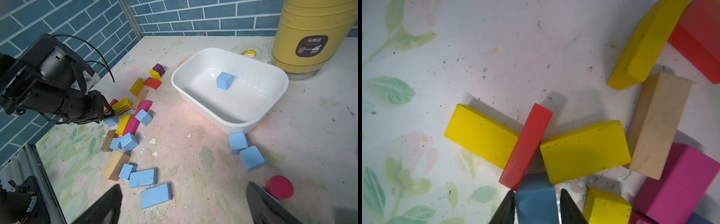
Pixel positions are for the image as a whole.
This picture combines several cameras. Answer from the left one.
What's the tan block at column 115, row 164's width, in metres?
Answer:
Something like 0.037 m.
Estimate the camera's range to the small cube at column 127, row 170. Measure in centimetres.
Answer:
I'd estimate 30.1 cm.
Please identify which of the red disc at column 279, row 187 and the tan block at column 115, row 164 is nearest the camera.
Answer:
Going with the red disc.
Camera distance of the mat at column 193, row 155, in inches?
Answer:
About 11.3 in.
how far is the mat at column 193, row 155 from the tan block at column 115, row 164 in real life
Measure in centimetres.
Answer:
Looks like 19.0 cm.
